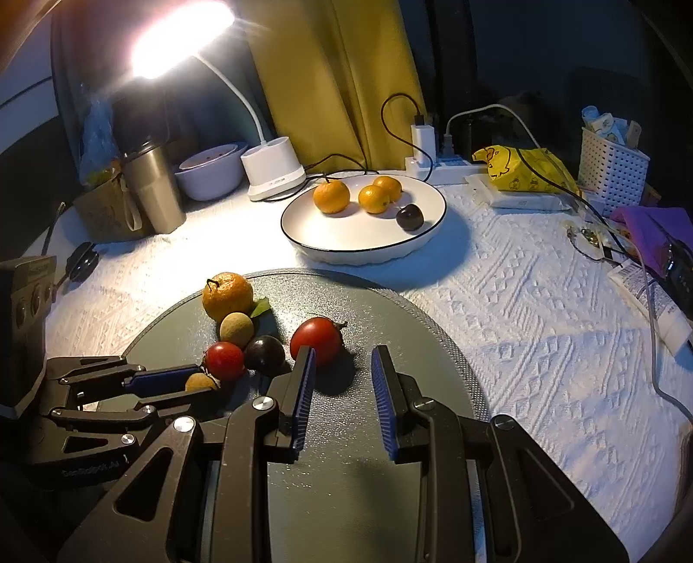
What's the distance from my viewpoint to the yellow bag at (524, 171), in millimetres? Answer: about 246 millimetres
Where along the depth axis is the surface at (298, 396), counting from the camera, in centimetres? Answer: about 8.6 centimetres
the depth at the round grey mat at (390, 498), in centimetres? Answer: about 10.1 centimetres
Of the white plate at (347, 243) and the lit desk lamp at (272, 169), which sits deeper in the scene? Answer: the lit desk lamp
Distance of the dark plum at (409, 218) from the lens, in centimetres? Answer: about 25.2 centimetres
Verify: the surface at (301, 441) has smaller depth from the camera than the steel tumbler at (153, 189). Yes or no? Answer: yes
